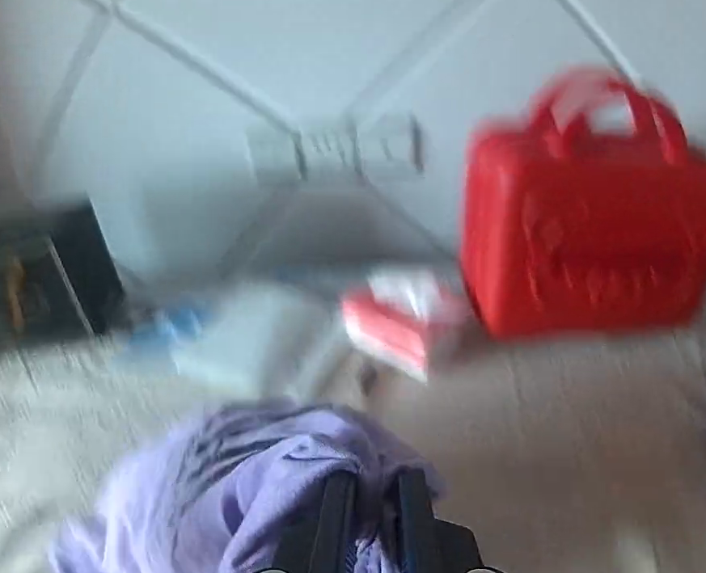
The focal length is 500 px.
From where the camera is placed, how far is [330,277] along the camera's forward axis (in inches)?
28.28

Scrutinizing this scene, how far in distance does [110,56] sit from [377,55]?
1.379 feet

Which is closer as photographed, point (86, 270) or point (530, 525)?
point (530, 525)

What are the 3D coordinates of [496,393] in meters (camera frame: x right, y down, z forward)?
(0.151, 0.111, 0.501)

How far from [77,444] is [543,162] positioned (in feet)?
1.919

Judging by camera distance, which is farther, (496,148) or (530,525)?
(496,148)

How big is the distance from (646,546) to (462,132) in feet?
1.996

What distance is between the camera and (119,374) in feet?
1.939

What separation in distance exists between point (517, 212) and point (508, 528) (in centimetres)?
28.9

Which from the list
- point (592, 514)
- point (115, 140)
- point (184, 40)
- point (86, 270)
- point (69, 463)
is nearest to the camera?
point (592, 514)

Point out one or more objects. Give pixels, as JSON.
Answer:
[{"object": "purple shirt", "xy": [225, 496]}]

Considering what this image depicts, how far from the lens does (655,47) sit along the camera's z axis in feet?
1.968

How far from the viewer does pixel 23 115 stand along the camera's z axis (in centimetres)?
72.4

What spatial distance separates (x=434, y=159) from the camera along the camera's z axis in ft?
2.477

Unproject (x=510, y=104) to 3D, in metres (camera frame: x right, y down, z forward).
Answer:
(0.231, -0.280, 0.692)

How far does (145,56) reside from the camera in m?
0.678

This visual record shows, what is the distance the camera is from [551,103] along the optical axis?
0.484 meters

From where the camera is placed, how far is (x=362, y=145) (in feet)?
2.468
